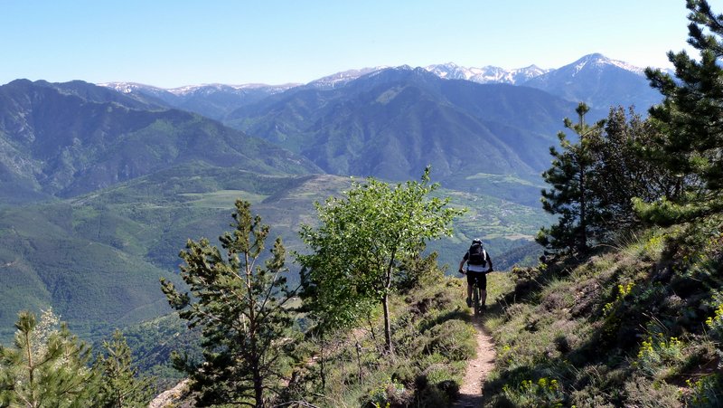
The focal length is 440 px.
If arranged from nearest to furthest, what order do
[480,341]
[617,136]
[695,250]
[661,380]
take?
[661,380] → [695,250] → [480,341] → [617,136]

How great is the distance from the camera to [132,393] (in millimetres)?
35750

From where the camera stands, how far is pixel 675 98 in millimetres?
10703

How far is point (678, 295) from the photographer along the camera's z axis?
28.5ft

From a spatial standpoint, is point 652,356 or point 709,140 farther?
point 709,140

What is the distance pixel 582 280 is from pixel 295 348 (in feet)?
37.2

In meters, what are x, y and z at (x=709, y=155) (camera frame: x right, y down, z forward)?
(8.74, -1.22, 11.04)

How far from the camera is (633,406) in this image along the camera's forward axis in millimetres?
6234

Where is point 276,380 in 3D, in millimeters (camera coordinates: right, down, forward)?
(-3691, 7698, 19219)

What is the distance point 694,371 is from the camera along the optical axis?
653cm

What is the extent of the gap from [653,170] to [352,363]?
1576cm

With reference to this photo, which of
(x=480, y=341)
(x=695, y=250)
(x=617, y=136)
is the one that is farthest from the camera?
(x=617, y=136)

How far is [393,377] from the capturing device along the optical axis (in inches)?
449

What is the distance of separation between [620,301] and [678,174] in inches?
148

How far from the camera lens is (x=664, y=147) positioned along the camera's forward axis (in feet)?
36.2

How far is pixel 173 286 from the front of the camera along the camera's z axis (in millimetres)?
17766

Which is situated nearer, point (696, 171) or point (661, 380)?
point (661, 380)

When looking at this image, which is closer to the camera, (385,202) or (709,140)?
(709,140)

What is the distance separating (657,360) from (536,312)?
25.5 feet

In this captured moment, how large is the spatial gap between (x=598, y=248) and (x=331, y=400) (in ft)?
47.1

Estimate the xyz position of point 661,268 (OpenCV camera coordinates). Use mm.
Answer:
(7097, 1515, 10391)

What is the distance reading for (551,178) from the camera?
24422mm

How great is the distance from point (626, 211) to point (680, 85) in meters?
11.9
